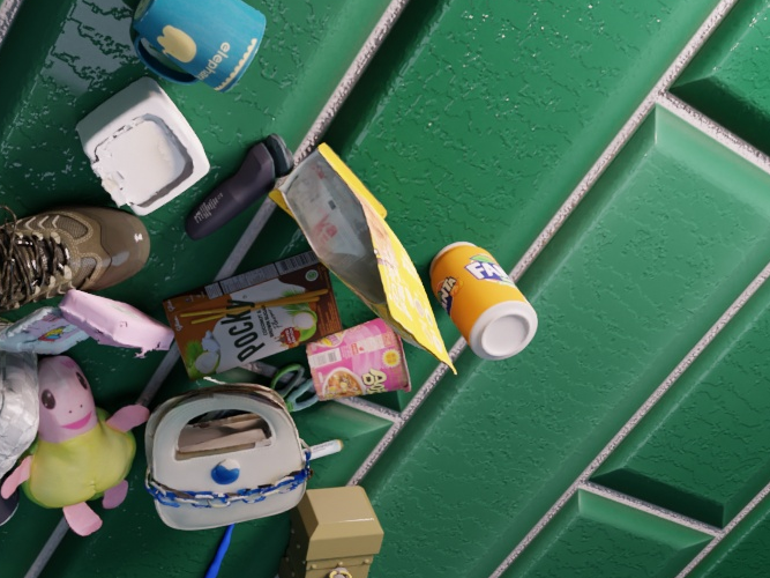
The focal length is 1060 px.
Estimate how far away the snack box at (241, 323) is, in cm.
120.7
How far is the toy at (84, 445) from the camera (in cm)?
121.9
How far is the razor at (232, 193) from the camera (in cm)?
110.7
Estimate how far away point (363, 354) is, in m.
1.200
